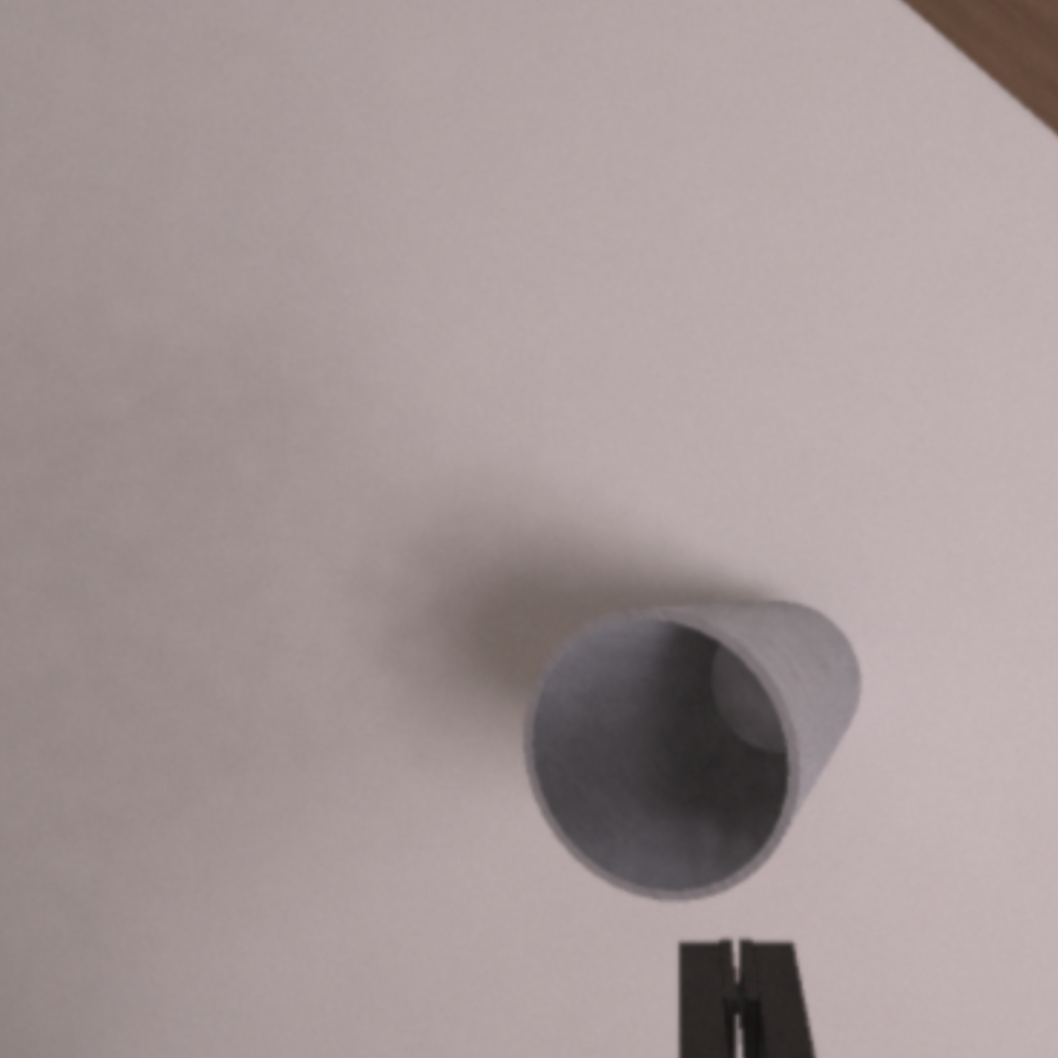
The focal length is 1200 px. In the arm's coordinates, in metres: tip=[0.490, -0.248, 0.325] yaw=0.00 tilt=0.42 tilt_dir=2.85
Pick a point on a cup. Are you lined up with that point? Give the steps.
Cup: at (685, 740)
Spot straight below the gripper: (975, 687)
Offset right in the image ≈ -0.091 m
Offset up in the image ≈ -0.018 m
Image right, in the arm's axes = (cos(yaw), sin(yaw)) = (cos(0.00), sin(0.00)) = (1.000, 0.000)
Image up, in the arm's axes = (-sin(yaw), cos(yaw)) = (0.000, 1.000)
Move = offset right * image right + offset up * image up = -0.091 * (1.000, 0.000) + (-0.018) * (0.000, 1.000) = (-0.091, -0.018) m
New position = tip + move = (0.490, -0.248) + (-0.091, -0.018) = (0.399, -0.266) m
Length of the move = sqrt((-0.091)^2 + (-0.018)^2) = 0.093 m
Lined up (within 0.02 m)? 0.093 >= 0.02, so no
